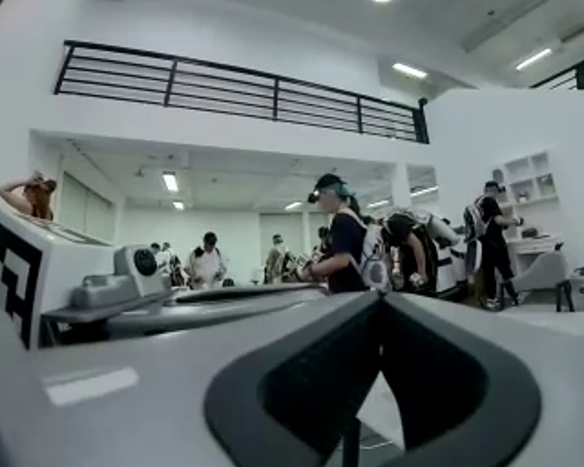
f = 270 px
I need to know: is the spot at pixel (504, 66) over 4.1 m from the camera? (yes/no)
Yes.

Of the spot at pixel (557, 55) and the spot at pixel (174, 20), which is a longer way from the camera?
The spot at pixel (557, 55).

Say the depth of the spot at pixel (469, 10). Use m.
3.86 m.

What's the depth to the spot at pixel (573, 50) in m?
3.69 m.

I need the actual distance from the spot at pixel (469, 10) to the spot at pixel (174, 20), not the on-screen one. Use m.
6.05 m.

